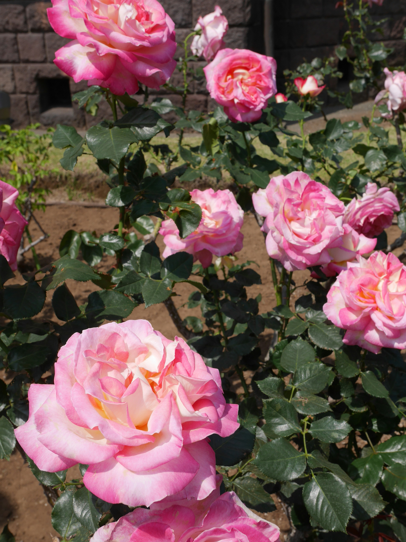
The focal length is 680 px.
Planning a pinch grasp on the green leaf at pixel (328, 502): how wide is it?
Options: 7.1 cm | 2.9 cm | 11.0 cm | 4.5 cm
4.5 cm
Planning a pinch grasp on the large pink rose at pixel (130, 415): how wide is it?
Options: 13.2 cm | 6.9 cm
13.2 cm
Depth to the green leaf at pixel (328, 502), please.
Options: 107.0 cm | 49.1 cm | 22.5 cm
49.1 cm
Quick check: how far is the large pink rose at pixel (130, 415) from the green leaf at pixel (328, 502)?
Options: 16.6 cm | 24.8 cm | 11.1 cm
16.6 cm
